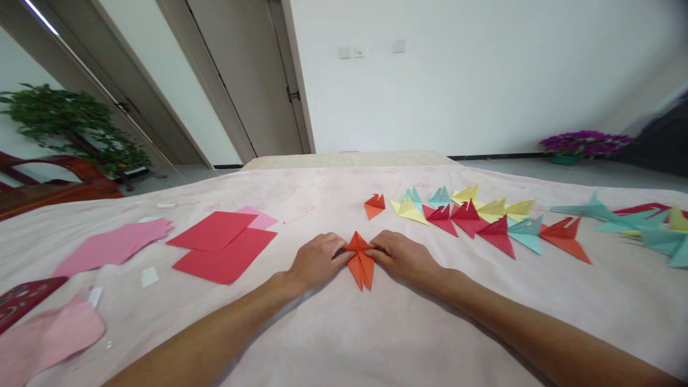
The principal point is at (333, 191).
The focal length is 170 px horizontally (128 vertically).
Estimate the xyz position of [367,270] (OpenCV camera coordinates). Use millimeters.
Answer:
(60, 184, 293)

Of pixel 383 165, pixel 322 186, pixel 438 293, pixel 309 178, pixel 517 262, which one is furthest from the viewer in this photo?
pixel 383 165

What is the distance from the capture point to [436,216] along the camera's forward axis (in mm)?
398

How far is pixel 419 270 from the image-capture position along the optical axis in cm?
25.0

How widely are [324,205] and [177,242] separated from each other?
37.1 centimetres

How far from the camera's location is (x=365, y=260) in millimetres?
309

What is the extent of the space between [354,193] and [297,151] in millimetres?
2005

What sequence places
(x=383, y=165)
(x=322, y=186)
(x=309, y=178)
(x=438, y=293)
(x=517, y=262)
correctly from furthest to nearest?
(x=383, y=165) → (x=309, y=178) → (x=322, y=186) → (x=517, y=262) → (x=438, y=293)

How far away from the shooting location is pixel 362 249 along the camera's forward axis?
0.319 meters

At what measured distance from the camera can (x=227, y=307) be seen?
0.226 metres

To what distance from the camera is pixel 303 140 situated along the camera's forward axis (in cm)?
222.1

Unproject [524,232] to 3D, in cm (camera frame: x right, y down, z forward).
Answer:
(39.9, 11.5, 34.9)

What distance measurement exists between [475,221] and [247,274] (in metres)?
0.509

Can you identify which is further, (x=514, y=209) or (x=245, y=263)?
(x=514, y=209)

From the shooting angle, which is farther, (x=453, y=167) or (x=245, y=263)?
(x=453, y=167)

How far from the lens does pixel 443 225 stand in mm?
390

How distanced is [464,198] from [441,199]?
5.9cm

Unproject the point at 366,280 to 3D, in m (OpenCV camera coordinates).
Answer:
(0.056, 0.198, 0.279)

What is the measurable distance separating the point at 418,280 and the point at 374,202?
244mm

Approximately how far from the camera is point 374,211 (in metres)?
0.452

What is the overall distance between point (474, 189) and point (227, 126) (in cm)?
204.2

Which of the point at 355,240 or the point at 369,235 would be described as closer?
the point at 355,240

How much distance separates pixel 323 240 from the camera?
312mm
